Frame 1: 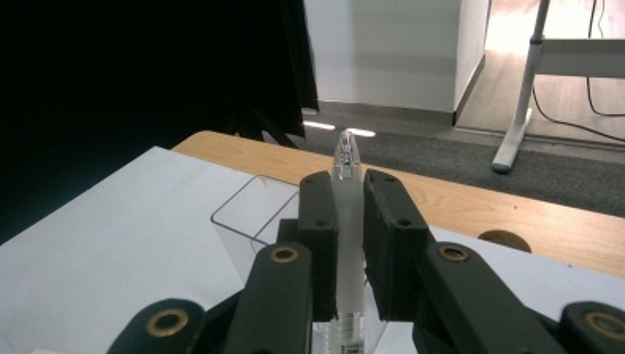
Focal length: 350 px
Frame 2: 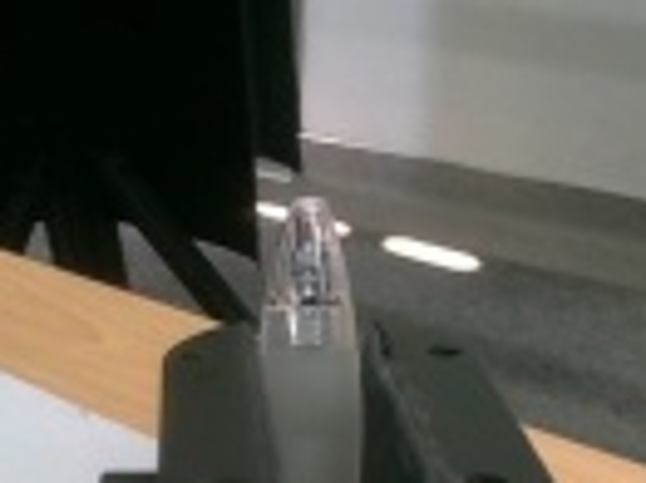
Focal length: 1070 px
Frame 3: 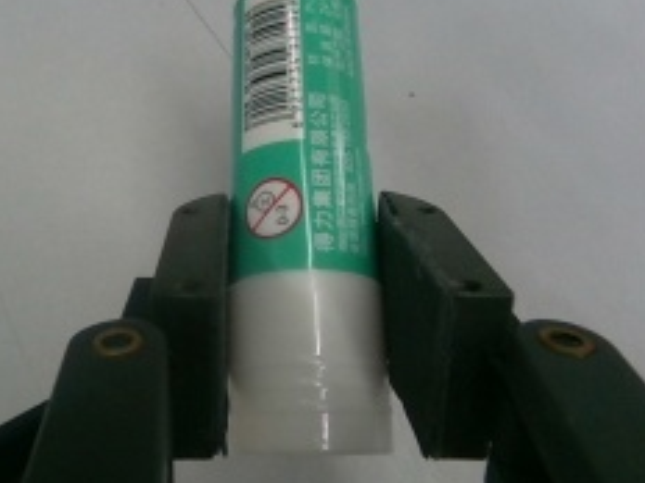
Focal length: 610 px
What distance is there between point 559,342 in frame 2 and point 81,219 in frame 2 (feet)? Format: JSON {"result_ft": 2}
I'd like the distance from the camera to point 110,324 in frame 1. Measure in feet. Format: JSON {"result_ft": 1}
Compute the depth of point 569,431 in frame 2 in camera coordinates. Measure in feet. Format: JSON {"result_ft": 4}
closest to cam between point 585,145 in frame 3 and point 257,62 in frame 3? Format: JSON {"result": "point 257,62 in frame 3"}
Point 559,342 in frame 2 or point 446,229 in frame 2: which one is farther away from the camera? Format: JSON {"result": "point 446,229 in frame 2"}
